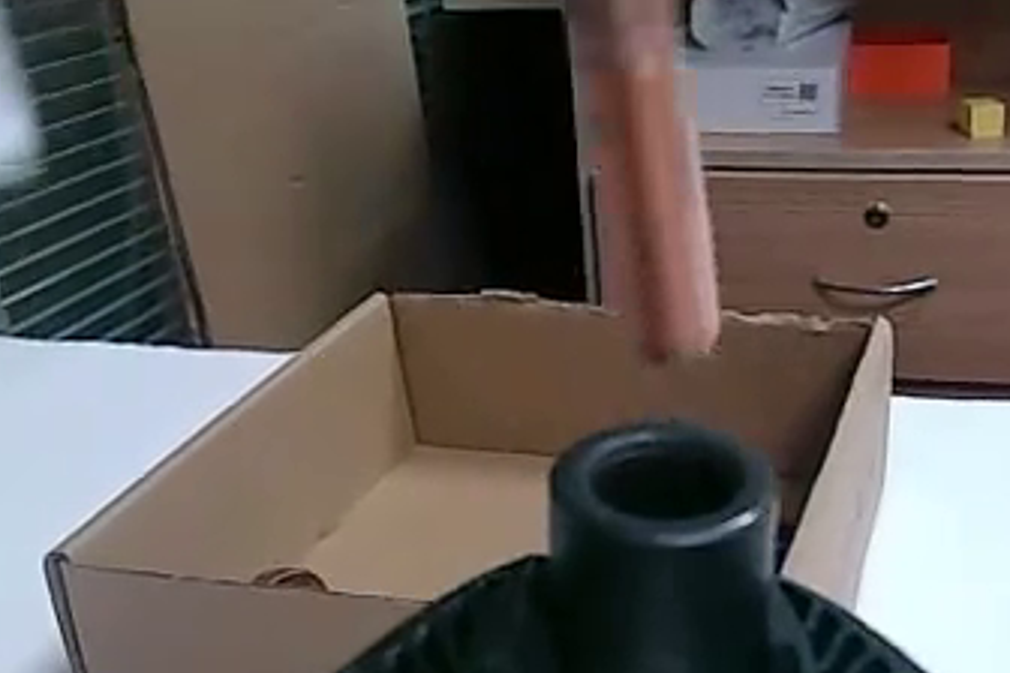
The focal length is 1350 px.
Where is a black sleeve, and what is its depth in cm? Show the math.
Pixel: (662, 632)
Edge pixels: (559, 645), (776, 640)
Size in pixels = √((776 - 559)² + (645 - 640)²) = 217 px
True size ≈ 2.1 cm
Distance from the camera = focal length · true size / size in pixels = 1350 · 2.1 / 217 = 13.1 cm
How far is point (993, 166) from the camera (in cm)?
120.2
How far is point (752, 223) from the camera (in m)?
1.25
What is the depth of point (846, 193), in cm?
122.3
